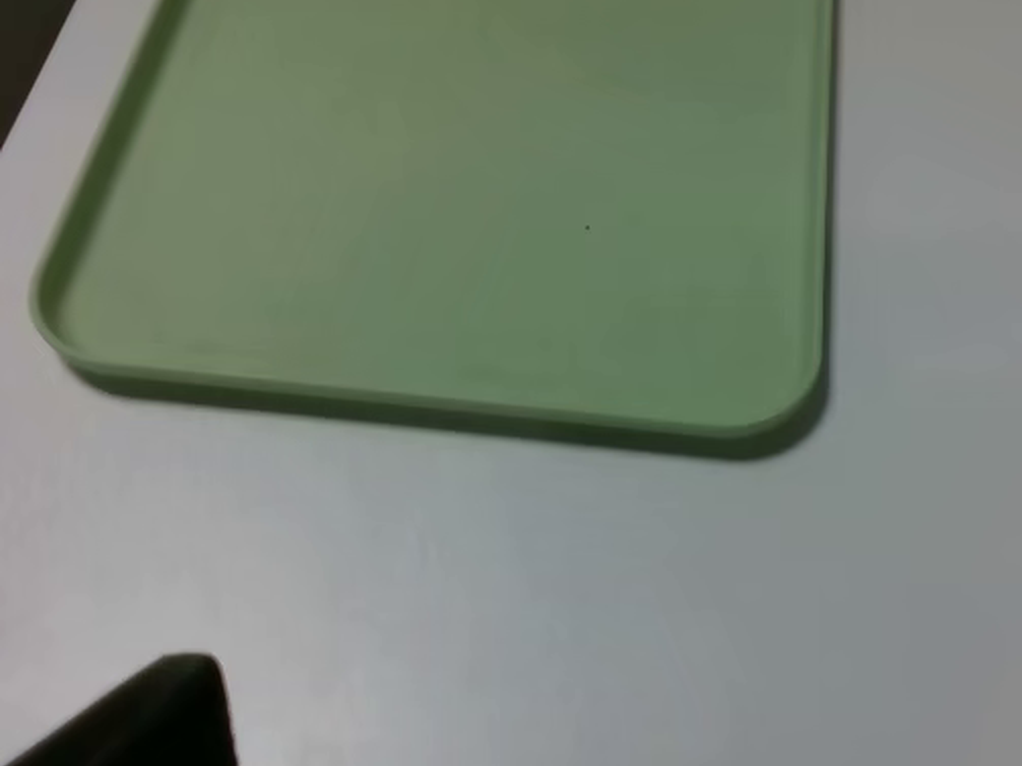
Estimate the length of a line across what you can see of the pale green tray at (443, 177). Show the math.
True size ≈ 26.5 cm
Edge pixels: (85, 173), (827, 194)
Size in pixels = sqrt((827 - 85)^2 + (194 - 173)^2) = 742 px
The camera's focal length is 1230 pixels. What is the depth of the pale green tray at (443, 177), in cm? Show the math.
Distance = focal length * true size / size in pixels = 1230 * 26.5 / 742 = 43.9 cm
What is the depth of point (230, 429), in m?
0.397
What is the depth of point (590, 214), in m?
0.446
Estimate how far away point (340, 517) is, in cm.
38.3
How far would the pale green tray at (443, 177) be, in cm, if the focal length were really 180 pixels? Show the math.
Distance = focal length * true size / size in pixels = 180 * 26.5 / 742 = 6.4 cm
